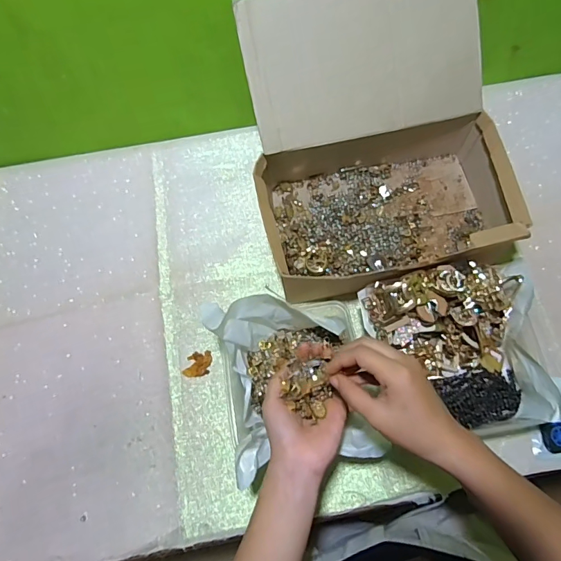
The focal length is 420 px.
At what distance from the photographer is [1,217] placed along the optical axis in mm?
693

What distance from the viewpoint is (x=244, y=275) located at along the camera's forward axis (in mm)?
630

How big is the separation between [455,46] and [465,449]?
0.498m

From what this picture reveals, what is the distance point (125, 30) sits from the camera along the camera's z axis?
551 mm

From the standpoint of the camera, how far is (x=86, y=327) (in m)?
0.624

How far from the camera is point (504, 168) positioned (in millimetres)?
537

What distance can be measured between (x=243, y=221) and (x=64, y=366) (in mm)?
324

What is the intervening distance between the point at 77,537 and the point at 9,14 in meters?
0.624

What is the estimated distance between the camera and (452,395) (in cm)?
48.7

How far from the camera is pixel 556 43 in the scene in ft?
2.099

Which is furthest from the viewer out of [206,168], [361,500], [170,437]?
[206,168]

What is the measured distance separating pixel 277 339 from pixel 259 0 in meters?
0.428

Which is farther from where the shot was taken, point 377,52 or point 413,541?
point 377,52

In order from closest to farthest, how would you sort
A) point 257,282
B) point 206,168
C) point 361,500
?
point 361,500
point 257,282
point 206,168

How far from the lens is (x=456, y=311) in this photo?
512mm

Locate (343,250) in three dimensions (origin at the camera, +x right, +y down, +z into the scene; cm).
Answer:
(9.4, -4.5, 60.8)

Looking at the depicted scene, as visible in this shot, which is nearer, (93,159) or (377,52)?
(377,52)

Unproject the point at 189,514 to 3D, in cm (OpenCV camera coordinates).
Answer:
(-10.8, 28.0, 52.2)

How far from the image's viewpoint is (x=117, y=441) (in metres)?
0.563

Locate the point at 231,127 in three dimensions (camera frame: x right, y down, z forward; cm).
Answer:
(-8.2, -26.4, 72.0)

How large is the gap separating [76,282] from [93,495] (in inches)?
11.59

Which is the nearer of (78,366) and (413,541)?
(413,541)

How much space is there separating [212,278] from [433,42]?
44.6cm
